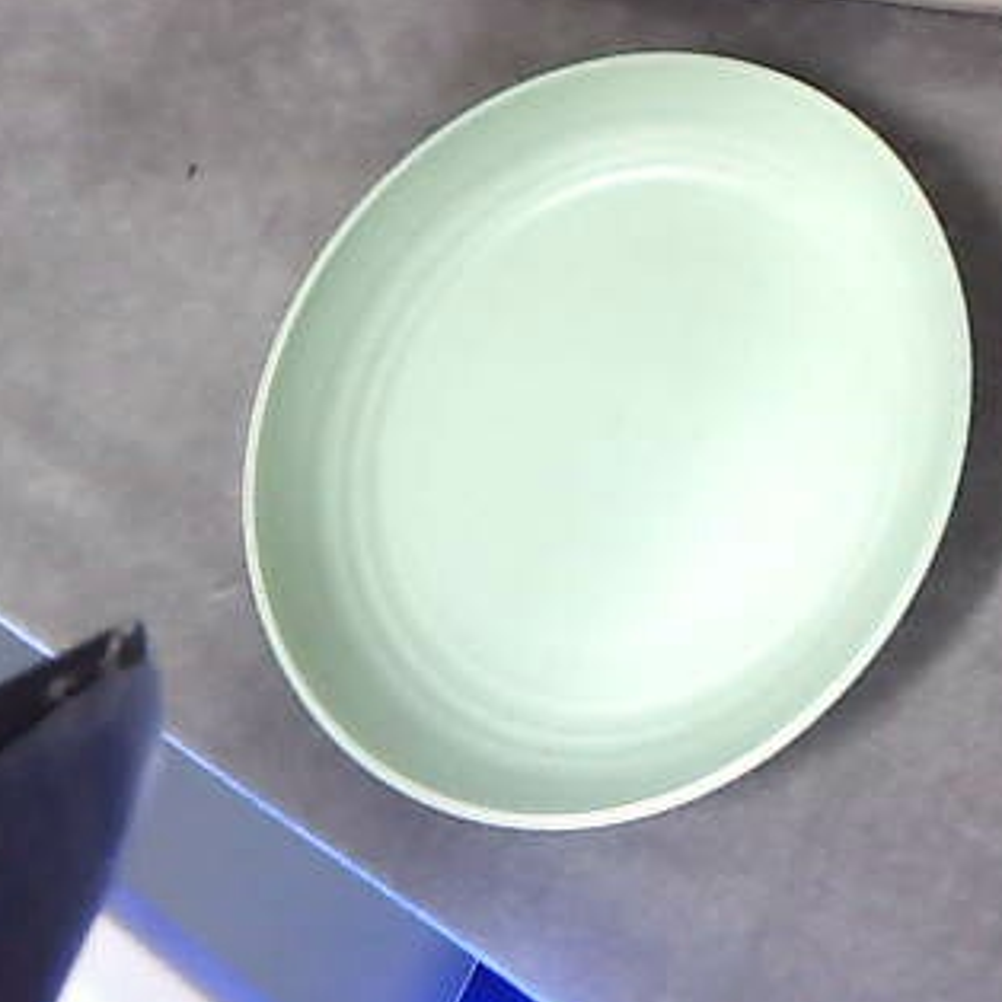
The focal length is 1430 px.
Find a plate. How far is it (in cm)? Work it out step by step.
Position in the image: (607, 422)
Edges: (323, 727), (896, 154)
Size in pixels = √((896 - 323)² + (727 - 154)²) = 810 px
True size ≈ 19.6 cm
Depth = focal length × true size / size in pixels = 1430 × 19.6 / 810 = 34.6 cm
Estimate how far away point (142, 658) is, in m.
0.12
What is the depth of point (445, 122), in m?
0.43
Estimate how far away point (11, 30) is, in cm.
53.4
